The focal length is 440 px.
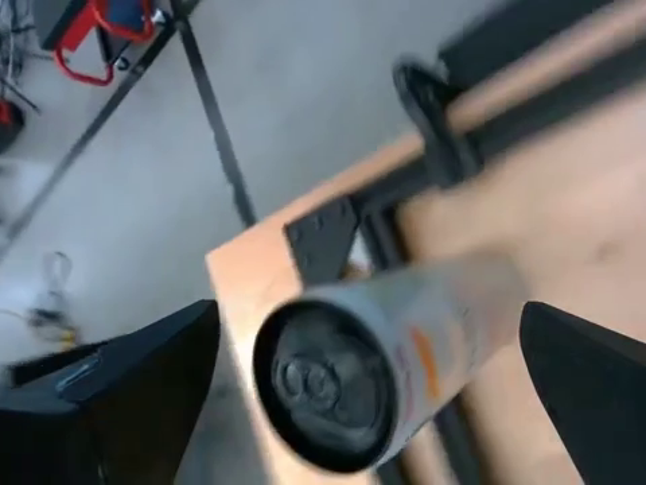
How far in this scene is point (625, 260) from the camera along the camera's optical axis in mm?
214

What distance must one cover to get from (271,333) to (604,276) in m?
0.18

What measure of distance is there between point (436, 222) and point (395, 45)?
93.3cm

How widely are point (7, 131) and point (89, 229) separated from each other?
1.02 meters

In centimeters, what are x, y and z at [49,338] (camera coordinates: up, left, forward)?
(-54.7, 155.6, 242.3)

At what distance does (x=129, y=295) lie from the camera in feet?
6.20

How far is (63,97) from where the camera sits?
213.1 centimetres

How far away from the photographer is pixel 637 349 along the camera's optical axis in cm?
7.6

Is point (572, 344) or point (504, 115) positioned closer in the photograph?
point (572, 344)

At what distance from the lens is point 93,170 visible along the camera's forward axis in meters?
2.01

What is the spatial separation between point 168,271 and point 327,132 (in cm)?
89.5

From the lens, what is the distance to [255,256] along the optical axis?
1.189ft

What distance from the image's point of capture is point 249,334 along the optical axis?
375 mm

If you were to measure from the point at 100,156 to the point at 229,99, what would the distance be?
887mm

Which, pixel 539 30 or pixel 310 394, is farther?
pixel 539 30

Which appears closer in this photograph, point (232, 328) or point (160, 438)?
point (160, 438)

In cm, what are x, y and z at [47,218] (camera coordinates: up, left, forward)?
(12.9, 150.8, 234.5)

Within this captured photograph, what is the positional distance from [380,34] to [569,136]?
3.225ft

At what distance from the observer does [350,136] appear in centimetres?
116.2

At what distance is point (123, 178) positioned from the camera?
1857mm

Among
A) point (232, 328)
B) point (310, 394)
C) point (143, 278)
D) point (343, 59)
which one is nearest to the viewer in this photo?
point (310, 394)

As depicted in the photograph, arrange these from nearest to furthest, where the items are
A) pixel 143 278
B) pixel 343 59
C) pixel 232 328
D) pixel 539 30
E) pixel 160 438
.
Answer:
pixel 160 438 < pixel 539 30 < pixel 232 328 < pixel 343 59 < pixel 143 278

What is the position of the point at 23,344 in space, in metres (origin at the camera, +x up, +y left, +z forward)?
(-0.631, 1.860, 2.642)
